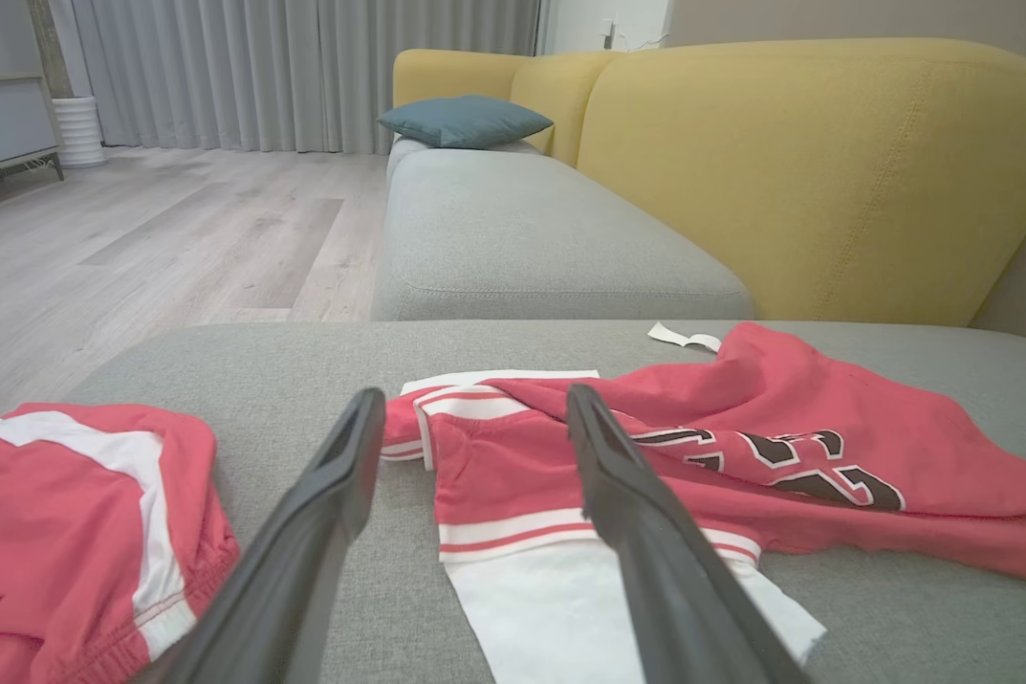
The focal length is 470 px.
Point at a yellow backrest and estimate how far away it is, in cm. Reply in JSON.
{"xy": [844, 161], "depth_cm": 59.0}
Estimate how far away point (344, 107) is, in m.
3.318
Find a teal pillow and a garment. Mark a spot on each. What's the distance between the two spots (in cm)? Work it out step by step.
Teal pillow: at (470, 121), depth ≈ 157.7 cm
Garment: at (50, 551), depth ≈ 19.7 cm
Offset across the image ≈ 91.6 cm
Depth offset = 157.7 - 19.7 = 138.0 cm
Distance = √(offset across the image² + depth offset²) = √(91.6² + 138.0²) = 165.6 cm
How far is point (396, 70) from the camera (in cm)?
254.7
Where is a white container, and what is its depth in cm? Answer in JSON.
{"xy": [79, 154], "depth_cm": 254.0}
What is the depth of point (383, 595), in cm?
21.1
